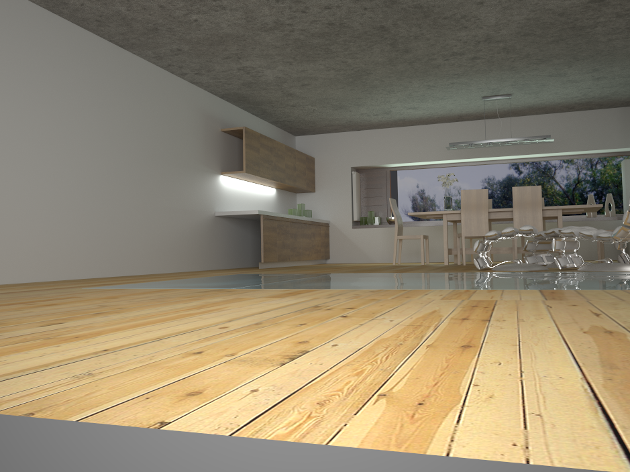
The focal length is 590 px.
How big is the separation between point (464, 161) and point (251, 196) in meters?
3.98

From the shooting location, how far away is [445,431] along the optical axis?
0.69 meters

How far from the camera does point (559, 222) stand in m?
7.89

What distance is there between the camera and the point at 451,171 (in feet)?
35.6

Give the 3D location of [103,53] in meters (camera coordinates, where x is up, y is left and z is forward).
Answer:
(1.88, 2.17, 6.02)

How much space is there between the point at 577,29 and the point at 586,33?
0.17 metres

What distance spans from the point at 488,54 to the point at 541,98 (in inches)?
99.2

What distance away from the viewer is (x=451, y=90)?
8.32m

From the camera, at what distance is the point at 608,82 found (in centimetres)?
810

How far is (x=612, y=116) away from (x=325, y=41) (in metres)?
5.77

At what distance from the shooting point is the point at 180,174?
7390 mm

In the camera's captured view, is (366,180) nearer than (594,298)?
No

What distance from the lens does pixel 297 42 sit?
6.28 m

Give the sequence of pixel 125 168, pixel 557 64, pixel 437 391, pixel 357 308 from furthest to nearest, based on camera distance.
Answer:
pixel 557 64
pixel 125 168
pixel 357 308
pixel 437 391

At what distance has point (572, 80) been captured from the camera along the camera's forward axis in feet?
26.1

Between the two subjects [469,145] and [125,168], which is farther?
[469,145]

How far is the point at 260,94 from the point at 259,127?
1.44 meters

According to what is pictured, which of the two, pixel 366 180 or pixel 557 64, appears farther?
pixel 366 180

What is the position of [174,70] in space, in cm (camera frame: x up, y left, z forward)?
(201, 170, 711)

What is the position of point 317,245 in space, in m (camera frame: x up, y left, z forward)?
(-0.16, -0.03, 10.41)

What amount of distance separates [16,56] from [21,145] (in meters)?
0.75

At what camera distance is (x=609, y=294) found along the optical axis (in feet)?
8.66

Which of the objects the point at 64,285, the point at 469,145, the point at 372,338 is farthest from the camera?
the point at 469,145
